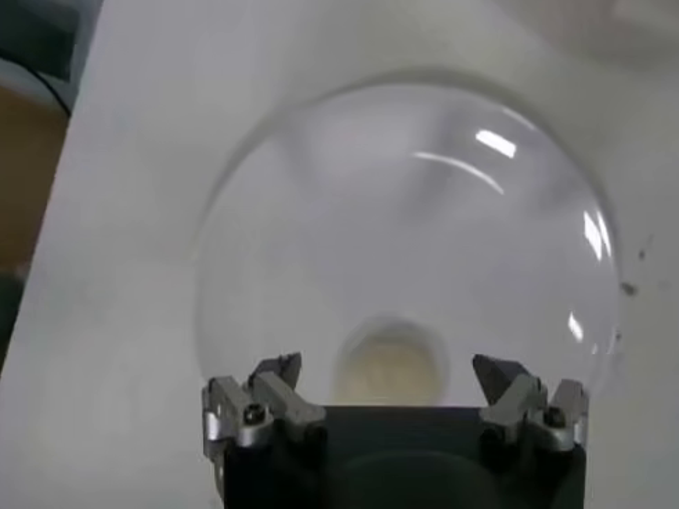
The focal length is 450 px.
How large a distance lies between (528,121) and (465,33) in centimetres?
8.1

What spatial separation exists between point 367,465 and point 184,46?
0.32 metres

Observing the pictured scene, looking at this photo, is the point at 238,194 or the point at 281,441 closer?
the point at 281,441

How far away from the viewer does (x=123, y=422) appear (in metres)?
0.36

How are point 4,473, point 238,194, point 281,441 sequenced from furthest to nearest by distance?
point 4,473 > point 238,194 > point 281,441

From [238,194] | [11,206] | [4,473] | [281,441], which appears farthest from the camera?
[11,206]

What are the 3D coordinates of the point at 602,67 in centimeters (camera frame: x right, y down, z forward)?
(20.3, -14.5, 33.6)

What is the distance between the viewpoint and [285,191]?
33.1cm

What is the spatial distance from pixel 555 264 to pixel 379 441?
25.6 cm

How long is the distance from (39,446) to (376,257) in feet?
0.97

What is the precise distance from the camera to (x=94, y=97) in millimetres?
335

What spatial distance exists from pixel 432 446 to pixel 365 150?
0.23 m

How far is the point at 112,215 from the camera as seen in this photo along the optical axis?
342 mm

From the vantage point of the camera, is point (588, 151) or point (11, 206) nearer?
point (588, 151)

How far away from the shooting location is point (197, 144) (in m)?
0.34

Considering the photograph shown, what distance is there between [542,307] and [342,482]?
274 mm

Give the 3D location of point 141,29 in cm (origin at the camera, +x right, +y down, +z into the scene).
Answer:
(-14.1, -16.0, 33.1)

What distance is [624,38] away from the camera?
1.097 feet

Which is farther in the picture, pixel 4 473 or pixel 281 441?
pixel 4 473

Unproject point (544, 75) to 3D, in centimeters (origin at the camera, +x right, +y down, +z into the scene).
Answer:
(15.7, -13.7, 33.6)

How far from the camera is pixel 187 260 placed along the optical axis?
0.35 metres

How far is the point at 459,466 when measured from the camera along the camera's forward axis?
130 millimetres

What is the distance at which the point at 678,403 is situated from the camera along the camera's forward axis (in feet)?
1.20
